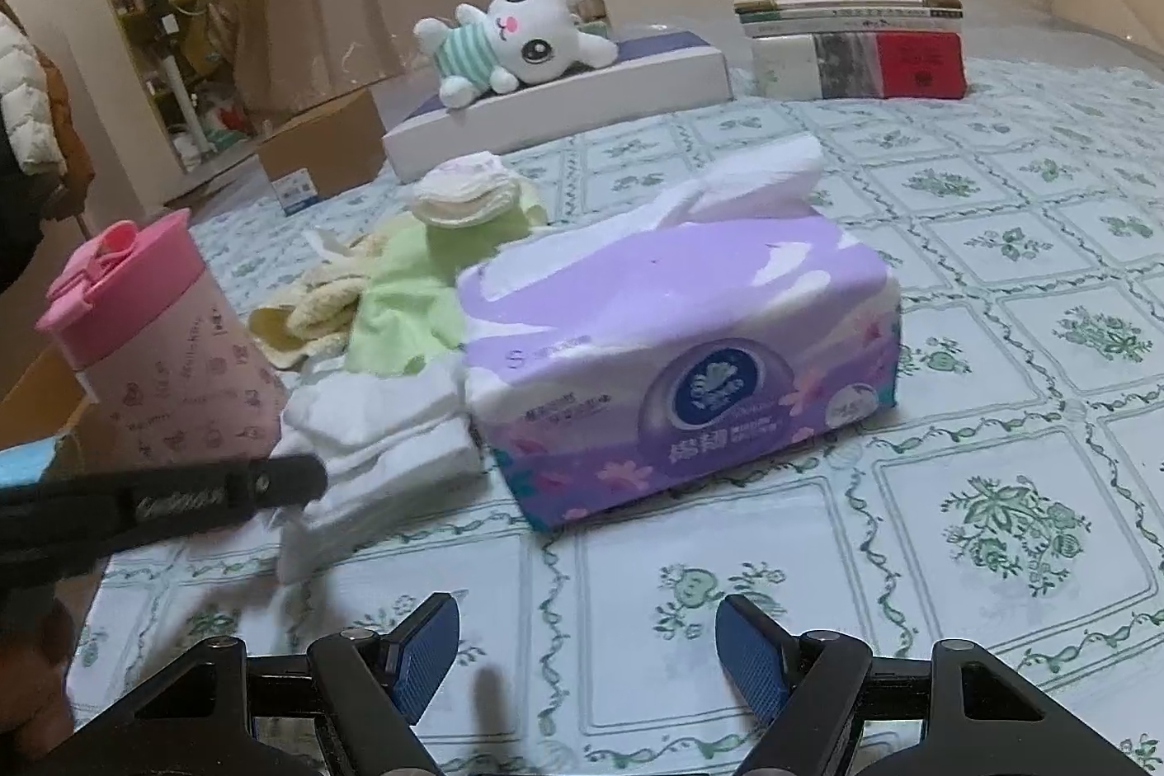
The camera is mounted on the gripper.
Input: Would the NumPy slice img[:, img.shape[1] // 2:] include the part of the green cloth at (407, 321)?
Output: no
Input: Sweeping your eyes across from the right edge, would the green cloth at (407, 321) be seen before or after the midpoint?
Output: after
Input: For the longest reach from an image edge to the pink-lidded cup, should the arm enter from the right or left edge?
Output: right
Input: Which way should the pink-lidded cup slide to reach the farther side edge of the photo, right or left?
Output: right
